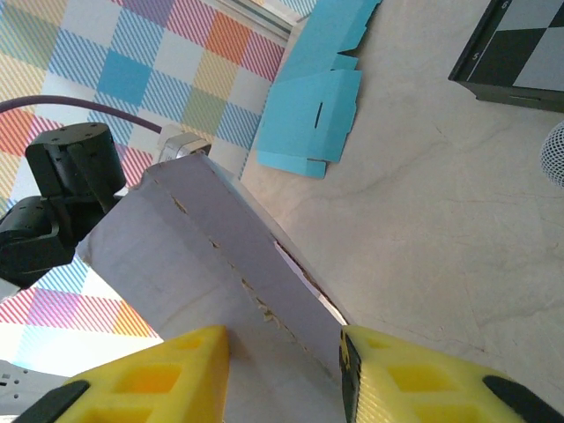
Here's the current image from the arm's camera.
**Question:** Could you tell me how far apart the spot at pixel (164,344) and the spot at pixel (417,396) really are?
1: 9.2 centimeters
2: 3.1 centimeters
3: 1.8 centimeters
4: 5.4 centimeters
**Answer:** 4

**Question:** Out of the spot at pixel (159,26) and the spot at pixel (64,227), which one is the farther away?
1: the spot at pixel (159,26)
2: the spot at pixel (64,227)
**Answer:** 1

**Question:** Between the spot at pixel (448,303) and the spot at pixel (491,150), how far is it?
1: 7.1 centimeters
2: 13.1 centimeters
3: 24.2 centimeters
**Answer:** 2

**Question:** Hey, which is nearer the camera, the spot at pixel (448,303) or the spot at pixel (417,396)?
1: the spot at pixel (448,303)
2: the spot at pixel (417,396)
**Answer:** 2

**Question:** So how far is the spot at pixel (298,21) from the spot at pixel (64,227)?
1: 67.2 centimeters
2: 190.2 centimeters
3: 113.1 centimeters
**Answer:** 1

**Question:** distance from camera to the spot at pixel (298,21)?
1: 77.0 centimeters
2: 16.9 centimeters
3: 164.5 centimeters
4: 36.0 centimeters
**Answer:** 1

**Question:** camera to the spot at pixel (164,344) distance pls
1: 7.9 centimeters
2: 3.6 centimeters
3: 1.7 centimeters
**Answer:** 1

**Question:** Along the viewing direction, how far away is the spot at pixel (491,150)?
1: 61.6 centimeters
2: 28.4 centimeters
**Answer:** 2

